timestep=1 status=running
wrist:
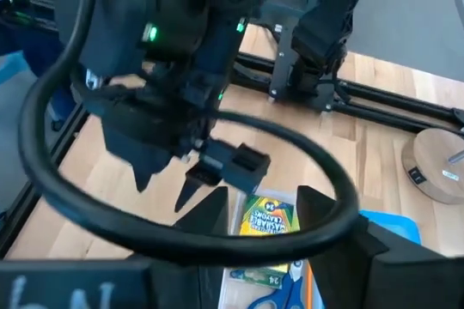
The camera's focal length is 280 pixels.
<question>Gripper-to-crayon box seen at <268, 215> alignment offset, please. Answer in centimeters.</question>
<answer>3.3cm right and 16.6cm down, then it's aligned.</answer>
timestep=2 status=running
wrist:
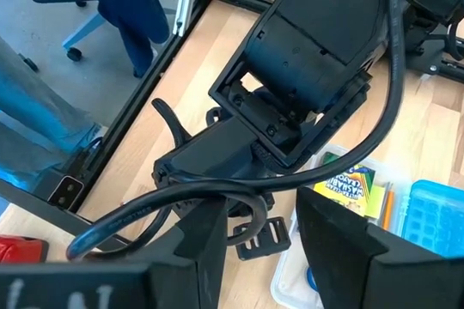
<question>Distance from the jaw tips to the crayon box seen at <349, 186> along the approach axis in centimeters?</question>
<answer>Looks like 23.2cm.</answer>
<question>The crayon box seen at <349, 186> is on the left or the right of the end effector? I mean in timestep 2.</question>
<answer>Easy: right.</answer>
